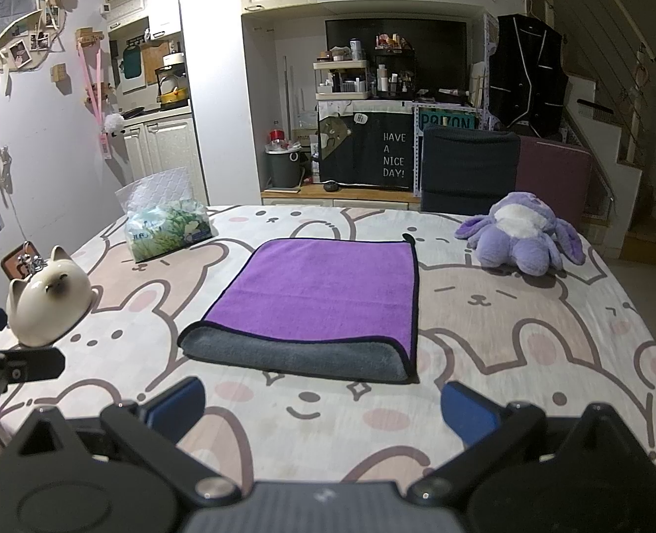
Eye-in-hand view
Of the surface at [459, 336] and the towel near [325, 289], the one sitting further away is the towel near [325, 289].
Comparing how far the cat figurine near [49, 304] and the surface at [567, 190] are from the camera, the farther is the surface at [567, 190].
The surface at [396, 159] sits 225cm from the camera.
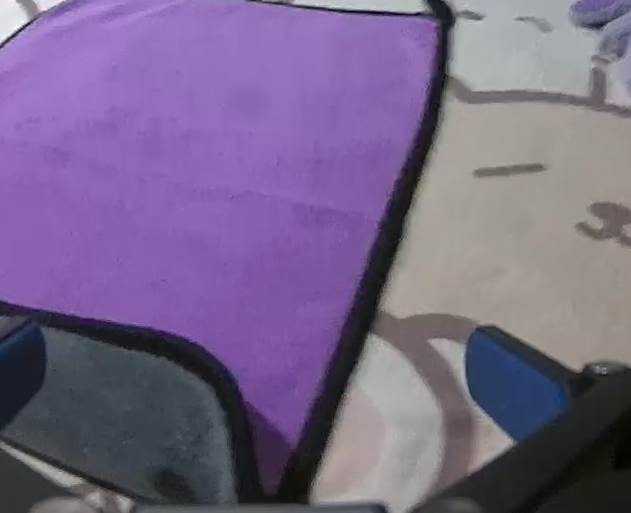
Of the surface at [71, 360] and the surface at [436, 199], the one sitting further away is the surface at [436, 199].
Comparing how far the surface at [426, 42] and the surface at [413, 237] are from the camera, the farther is the surface at [426, 42].
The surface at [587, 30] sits 41cm from the camera.
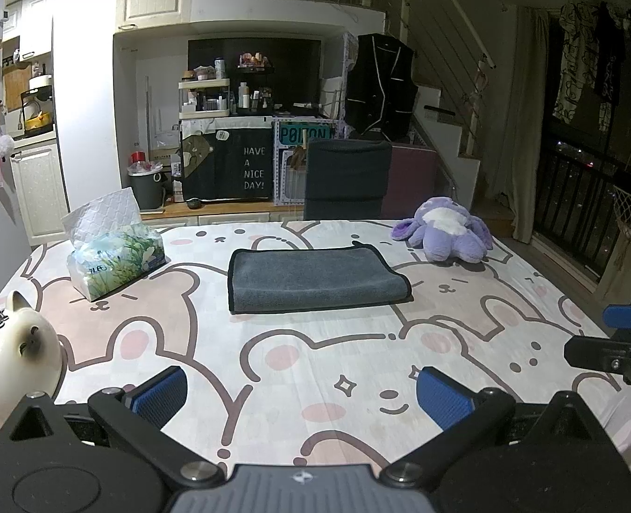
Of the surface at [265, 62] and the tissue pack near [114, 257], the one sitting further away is the surface at [265, 62].
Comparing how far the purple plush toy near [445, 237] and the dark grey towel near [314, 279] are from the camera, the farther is the purple plush toy.
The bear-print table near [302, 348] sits 47cm from the camera.
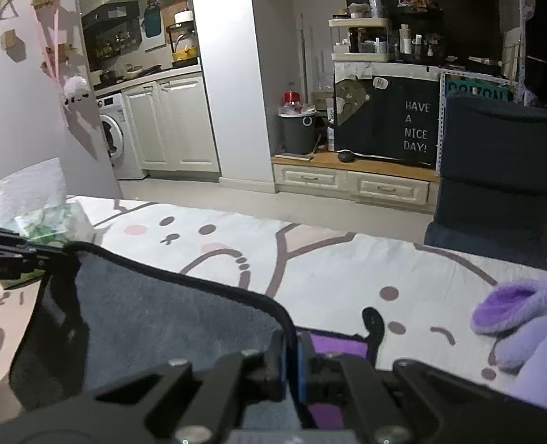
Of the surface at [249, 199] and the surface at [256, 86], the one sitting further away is the surface at [249, 199].
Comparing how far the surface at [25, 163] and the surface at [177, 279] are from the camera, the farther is the surface at [25, 163].
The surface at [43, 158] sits 93cm from the camera.
